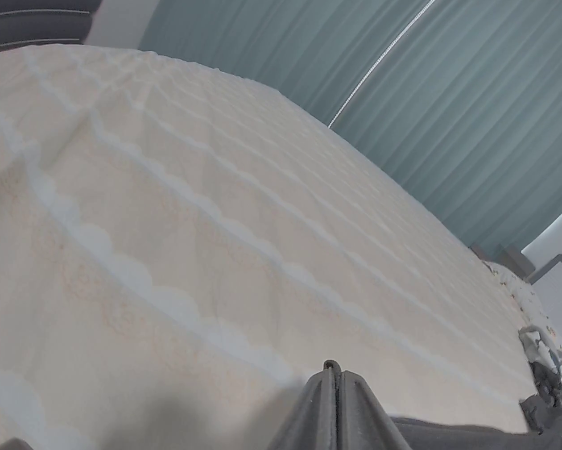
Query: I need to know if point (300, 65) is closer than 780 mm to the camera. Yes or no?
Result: No
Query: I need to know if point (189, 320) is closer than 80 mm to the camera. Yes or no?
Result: No
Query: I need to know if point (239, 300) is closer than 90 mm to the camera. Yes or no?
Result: No
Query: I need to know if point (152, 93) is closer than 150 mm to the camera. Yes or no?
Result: No
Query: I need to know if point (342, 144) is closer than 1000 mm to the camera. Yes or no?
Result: Yes
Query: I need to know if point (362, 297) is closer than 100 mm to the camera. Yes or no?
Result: No
